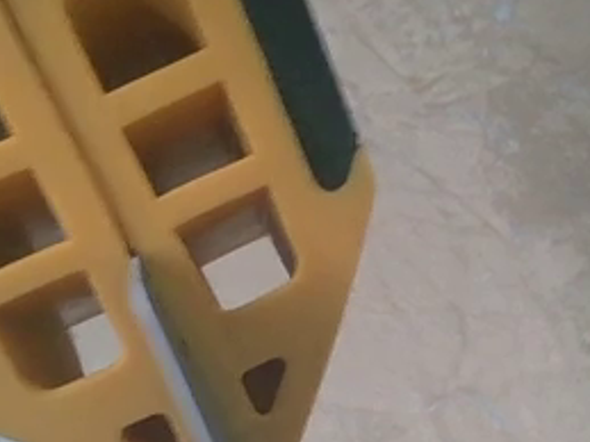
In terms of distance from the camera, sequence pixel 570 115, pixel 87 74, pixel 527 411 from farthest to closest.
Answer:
pixel 570 115
pixel 527 411
pixel 87 74

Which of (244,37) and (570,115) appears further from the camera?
(570,115)

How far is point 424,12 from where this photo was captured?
391 millimetres

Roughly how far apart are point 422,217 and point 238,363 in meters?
0.260

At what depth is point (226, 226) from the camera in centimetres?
9.4

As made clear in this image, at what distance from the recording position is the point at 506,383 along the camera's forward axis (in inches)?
11.92

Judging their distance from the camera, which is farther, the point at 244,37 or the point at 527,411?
the point at 527,411

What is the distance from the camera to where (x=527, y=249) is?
32.4 cm

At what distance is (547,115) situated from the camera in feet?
1.144

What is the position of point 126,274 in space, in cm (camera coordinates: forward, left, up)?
(8.6, 1.6, -0.5)

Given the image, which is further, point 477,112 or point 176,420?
point 477,112

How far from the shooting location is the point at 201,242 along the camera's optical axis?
0.317 ft

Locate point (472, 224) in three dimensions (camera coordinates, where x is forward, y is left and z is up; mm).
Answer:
(336, -66, -2)

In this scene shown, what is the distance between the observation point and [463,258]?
33.0cm

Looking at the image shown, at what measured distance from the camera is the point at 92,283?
0.284 ft

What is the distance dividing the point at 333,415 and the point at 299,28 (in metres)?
0.246

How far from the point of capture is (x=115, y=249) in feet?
0.280

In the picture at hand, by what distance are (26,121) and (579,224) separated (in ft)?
0.892

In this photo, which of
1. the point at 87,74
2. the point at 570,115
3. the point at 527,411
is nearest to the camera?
the point at 87,74

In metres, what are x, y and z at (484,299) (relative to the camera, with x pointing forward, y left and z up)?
(0.320, -0.067, -0.028)

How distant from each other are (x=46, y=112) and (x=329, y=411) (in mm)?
249
